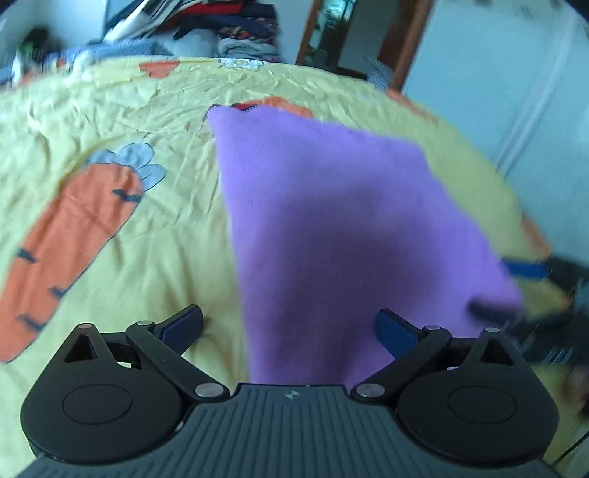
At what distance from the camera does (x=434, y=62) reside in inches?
37.44

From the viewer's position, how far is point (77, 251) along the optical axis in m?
0.145

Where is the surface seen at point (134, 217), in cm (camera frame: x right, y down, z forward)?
(-11.4, -2.1, 17.5)

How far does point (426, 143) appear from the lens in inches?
14.65

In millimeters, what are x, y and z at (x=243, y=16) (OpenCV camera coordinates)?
(-328, -1565, 1353)

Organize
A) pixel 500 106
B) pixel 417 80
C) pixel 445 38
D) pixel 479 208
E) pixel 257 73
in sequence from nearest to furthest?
pixel 479 208, pixel 257 73, pixel 500 106, pixel 445 38, pixel 417 80

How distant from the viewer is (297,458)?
38mm

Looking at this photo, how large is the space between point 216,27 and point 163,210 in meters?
1.873

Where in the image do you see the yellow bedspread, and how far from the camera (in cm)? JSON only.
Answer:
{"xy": [147, 228], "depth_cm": 17.2}

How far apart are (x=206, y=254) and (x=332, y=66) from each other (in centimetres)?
415.7

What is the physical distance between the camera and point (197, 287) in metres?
0.152

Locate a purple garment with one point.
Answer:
[331, 228]

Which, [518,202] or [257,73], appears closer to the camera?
[518,202]

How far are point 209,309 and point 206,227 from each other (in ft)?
0.205

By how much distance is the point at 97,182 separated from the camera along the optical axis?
0.187 metres

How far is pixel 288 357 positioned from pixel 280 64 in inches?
24.28

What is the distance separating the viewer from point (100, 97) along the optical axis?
29.4 cm

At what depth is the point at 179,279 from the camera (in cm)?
15.3

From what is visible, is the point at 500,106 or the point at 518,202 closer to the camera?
the point at 518,202
